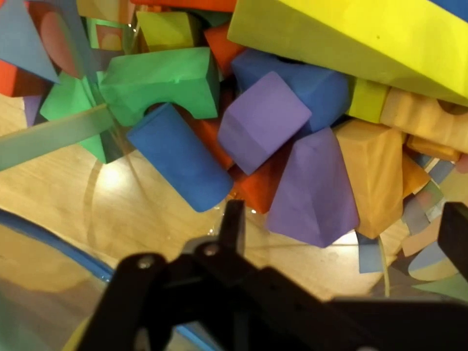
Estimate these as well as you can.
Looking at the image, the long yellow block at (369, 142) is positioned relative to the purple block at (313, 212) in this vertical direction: up.
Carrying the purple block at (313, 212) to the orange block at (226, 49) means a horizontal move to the left in the frame.
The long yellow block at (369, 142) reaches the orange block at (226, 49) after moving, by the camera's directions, 98mm left, 71mm up and 31mm forward.
